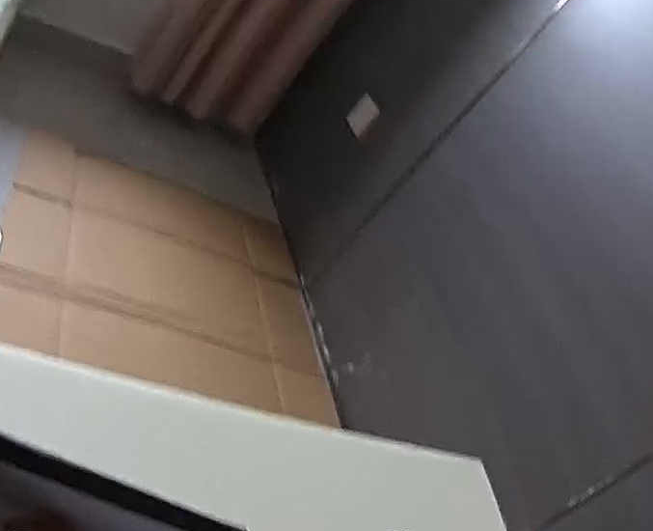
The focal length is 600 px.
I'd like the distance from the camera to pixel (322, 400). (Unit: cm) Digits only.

114.6

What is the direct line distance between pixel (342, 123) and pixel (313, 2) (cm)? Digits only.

37.0

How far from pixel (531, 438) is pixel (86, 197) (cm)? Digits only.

94.3

